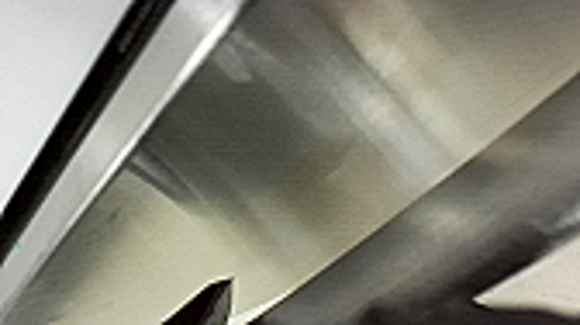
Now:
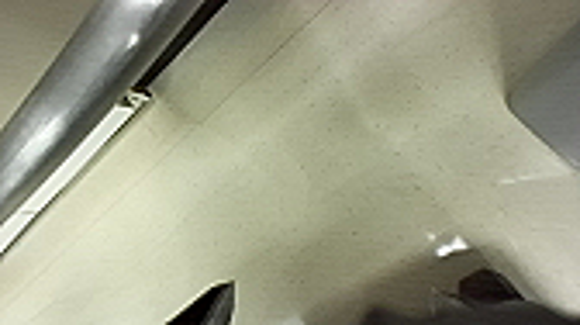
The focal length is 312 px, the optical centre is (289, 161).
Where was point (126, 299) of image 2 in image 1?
out of view
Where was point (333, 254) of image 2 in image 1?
out of view
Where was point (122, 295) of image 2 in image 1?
out of view
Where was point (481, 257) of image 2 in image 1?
out of view
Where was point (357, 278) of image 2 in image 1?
out of view
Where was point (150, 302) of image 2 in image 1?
out of view
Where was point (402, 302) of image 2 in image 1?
out of view
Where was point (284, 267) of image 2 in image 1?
out of view
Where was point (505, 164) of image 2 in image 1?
out of view
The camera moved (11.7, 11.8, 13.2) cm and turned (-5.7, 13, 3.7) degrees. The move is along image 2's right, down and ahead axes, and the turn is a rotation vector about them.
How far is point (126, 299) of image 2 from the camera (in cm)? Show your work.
Match in image 1: out of view, so can't triangulate
Depth ~ 88.4 cm
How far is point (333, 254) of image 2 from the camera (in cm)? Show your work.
Match in image 1: out of view, so can't triangulate
Depth ~ 67.4 cm
